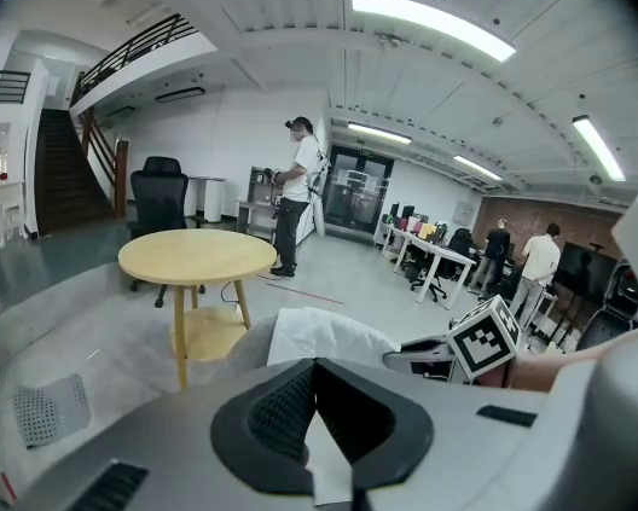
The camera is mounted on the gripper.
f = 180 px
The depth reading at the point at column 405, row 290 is 2.51 m.
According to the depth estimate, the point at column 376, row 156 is 4.64 m from the camera.
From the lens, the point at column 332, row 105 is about 2.97 m away.
